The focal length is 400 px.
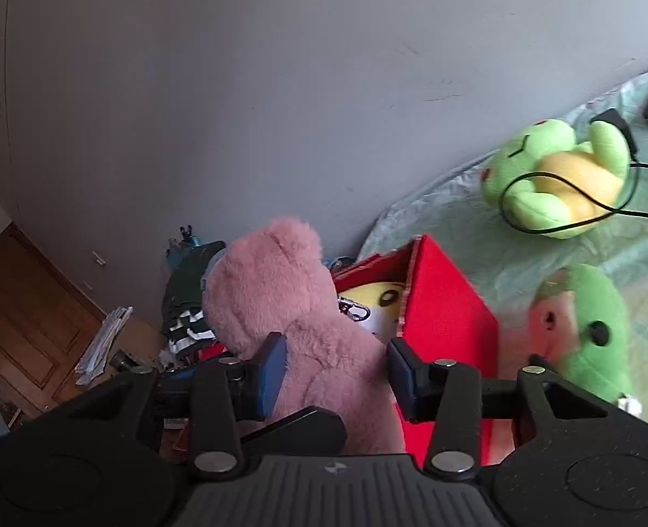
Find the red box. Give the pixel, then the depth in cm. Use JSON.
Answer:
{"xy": [450, 317], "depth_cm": 30.3}

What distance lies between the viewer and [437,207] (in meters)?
0.634

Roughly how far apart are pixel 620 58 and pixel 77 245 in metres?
2.186

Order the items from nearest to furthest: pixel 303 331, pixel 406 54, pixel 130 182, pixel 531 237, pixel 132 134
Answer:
pixel 303 331 → pixel 531 237 → pixel 406 54 → pixel 132 134 → pixel 130 182

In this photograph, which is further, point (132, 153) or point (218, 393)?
point (132, 153)

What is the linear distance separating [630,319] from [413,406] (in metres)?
0.262

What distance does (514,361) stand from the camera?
1.050ft

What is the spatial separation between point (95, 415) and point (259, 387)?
0.042 m

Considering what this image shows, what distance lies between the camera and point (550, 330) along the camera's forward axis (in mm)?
235

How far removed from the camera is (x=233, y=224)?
1.066m

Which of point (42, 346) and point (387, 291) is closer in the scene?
point (387, 291)

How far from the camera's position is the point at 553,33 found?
430 millimetres

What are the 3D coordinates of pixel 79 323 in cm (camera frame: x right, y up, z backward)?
(-163.0, -41.3, -233.3)

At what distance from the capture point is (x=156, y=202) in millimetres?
1160

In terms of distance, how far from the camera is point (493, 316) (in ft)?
1.195

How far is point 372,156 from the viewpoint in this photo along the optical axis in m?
0.727

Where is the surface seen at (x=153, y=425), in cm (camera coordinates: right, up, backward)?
(-3.6, -3.5, -7.6)

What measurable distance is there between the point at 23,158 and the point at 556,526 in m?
2.037

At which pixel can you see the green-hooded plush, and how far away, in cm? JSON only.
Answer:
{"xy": [586, 328], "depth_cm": 21.1}
